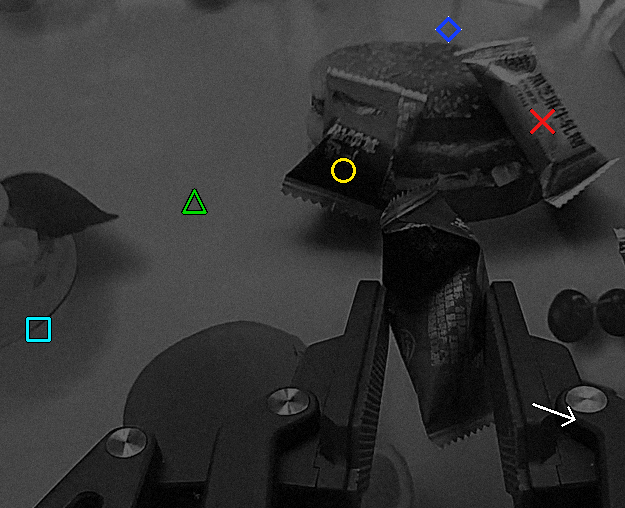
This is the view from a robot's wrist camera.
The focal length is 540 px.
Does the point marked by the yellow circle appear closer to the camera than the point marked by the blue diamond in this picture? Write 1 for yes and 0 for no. 1
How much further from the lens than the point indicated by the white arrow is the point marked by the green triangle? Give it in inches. 3.7in
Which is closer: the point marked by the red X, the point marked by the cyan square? The point marked by the cyan square
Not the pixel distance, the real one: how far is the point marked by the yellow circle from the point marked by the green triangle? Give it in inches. 1.9in
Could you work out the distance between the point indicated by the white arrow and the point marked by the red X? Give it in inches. 5.2in
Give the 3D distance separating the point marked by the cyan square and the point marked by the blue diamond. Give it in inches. 7.7in
